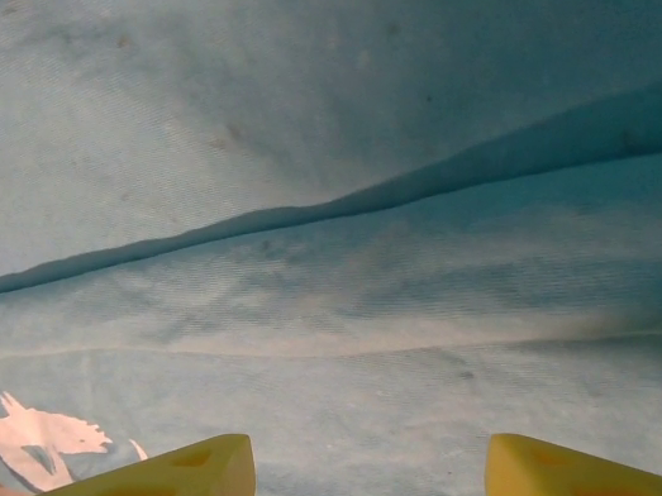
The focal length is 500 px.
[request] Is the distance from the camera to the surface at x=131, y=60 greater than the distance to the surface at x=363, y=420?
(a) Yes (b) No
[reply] (b)
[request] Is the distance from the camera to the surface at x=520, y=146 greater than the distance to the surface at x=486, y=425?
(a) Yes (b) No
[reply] (b)
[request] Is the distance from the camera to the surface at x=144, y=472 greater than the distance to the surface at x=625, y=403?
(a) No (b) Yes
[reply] (a)
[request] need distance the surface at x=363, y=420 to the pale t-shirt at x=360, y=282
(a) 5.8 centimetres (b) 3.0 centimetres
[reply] (a)
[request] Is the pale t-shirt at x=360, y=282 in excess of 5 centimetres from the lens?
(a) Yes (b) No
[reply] (a)
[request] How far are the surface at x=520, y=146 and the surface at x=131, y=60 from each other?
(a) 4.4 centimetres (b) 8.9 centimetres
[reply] (b)
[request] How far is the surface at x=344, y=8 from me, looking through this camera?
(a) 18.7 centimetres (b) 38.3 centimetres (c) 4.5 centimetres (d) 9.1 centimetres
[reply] (d)
